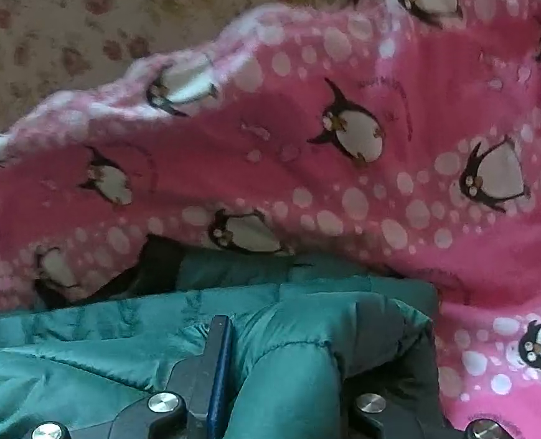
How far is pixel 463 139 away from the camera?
0.234 m

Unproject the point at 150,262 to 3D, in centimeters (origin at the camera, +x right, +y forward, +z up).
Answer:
(-8.9, 27.8, -3.2)

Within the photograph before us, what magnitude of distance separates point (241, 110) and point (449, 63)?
144 millimetres

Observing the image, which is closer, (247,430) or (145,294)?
(247,430)

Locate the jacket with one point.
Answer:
(55, 351)

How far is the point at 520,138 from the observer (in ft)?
0.730

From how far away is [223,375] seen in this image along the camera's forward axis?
0.094 meters

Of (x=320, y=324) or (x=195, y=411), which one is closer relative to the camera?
(x=195, y=411)

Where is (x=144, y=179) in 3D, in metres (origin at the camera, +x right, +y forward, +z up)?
(-0.094, 0.276, 0.030)

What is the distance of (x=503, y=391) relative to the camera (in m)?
0.195

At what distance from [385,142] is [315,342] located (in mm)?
177

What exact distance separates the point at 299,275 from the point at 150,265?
0.112 meters

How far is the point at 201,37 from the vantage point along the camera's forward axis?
257 millimetres

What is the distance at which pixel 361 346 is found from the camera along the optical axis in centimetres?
10.8

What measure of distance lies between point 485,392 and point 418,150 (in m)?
0.166

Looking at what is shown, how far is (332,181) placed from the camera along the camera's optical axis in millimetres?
257

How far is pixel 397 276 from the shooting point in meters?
0.254

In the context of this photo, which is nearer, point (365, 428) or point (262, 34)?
point (365, 428)
